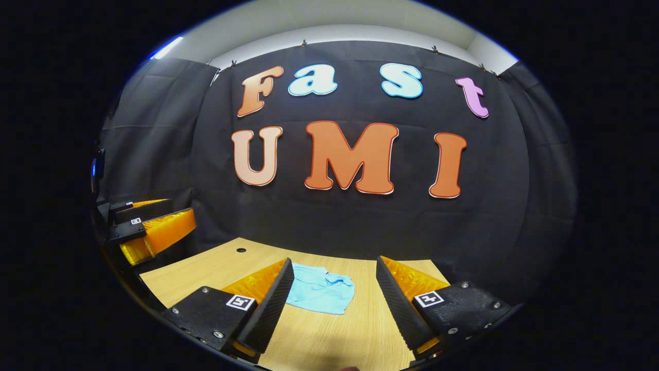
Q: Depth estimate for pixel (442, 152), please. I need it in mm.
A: 539 mm
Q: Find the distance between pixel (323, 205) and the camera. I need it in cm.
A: 69.2 cm
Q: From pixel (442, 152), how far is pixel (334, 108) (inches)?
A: 19.2 in
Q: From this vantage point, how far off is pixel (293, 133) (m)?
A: 0.663 m
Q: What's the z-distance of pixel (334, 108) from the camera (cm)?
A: 60.8 cm
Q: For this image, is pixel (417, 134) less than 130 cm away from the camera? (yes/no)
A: yes
